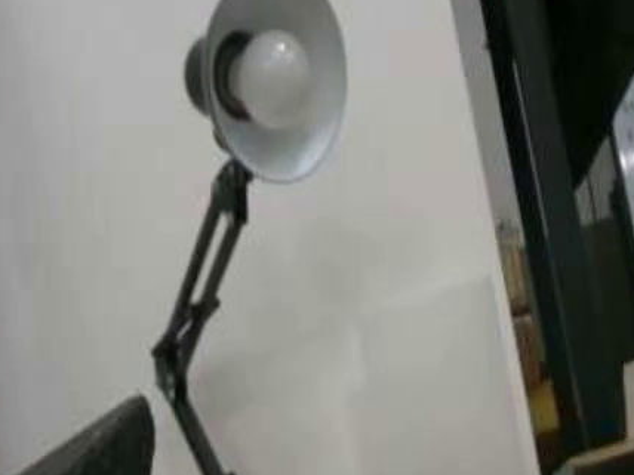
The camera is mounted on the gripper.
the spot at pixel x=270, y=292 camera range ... 942 mm
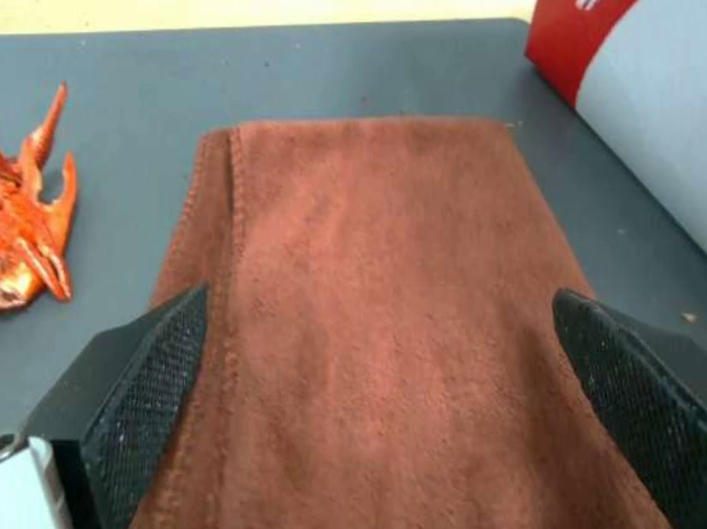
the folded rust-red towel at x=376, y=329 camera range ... 142 mm
